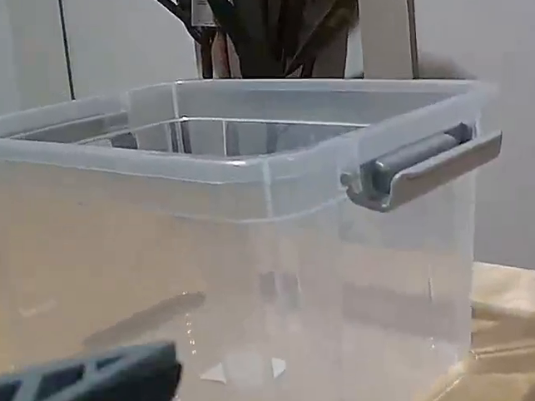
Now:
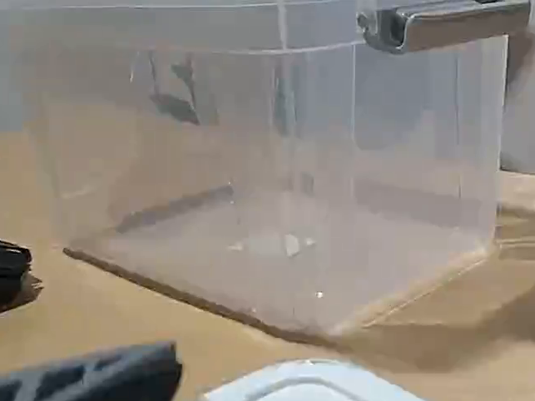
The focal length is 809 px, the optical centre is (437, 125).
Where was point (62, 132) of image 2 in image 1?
[22, 274]
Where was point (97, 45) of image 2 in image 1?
[60, 197]
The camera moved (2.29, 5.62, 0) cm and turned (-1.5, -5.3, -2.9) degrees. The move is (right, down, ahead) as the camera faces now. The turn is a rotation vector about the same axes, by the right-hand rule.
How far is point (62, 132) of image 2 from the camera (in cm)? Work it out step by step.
In image 1: (22, 274)
Lens distortion: too large to triangulate
Depth by eye ≈ 45.5 cm
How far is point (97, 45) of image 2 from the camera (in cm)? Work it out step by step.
In image 1: (60, 197)
Lens distortion: too large to triangulate
Depth by eye ≈ 39.7 cm
